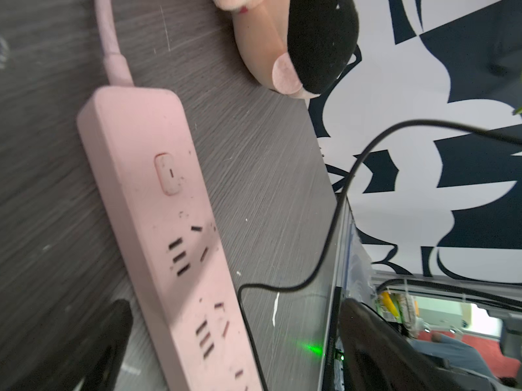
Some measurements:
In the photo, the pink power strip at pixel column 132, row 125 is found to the left of the gripper.
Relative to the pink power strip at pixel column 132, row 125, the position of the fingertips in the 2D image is lower.
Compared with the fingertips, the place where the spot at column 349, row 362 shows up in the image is lower.
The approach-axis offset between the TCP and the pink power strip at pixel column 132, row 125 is 1.0 in.
